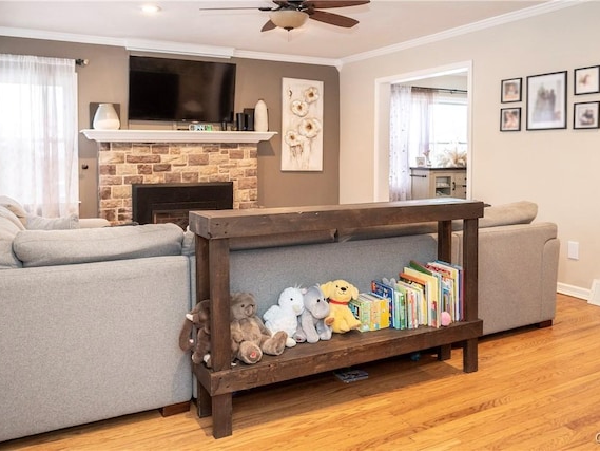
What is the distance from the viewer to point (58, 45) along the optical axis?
18.7ft

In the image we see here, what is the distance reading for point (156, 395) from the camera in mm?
2303

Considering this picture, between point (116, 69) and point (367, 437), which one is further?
point (116, 69)

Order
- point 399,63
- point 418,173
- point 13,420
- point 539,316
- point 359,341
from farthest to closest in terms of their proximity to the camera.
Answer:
point 418,173 > point 399,63 > point 539,316 > point 359,341 > point 13,420

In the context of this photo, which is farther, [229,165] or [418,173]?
[418,173]

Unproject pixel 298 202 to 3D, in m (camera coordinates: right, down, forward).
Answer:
(-0.01, -0.31, 7.21)

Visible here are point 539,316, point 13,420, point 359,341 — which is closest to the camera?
point 13,420

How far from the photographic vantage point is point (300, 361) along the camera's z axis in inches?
90.1

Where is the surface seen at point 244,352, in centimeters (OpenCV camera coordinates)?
(-23, 52, 222)

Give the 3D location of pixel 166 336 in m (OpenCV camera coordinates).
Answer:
(-0.57, 0.47, 2.30)

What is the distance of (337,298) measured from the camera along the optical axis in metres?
2.51

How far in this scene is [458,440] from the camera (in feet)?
6.95

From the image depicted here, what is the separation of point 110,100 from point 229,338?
460cm

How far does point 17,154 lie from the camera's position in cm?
550

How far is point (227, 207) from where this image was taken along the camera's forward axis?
21.3 ft

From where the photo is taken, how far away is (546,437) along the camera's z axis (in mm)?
2138

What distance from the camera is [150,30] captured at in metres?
5.51

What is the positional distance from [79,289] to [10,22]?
4252 millimetres

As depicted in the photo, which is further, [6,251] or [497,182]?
[497,182]

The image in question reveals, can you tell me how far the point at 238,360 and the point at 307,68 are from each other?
5.48m

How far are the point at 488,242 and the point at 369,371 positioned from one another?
103 cm

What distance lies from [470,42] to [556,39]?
3.18ft

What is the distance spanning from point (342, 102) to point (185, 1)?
10.5 feet
